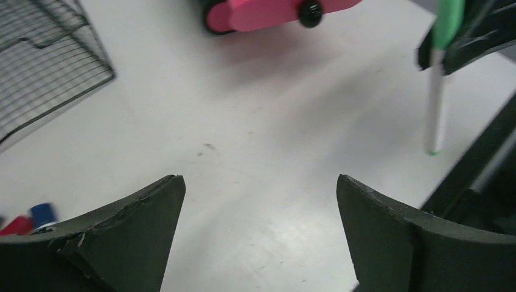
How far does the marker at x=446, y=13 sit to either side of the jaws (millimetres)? Right by 112mm.
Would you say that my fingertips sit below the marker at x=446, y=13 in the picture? Yes.
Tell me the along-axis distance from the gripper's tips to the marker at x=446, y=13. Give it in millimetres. 81mm.
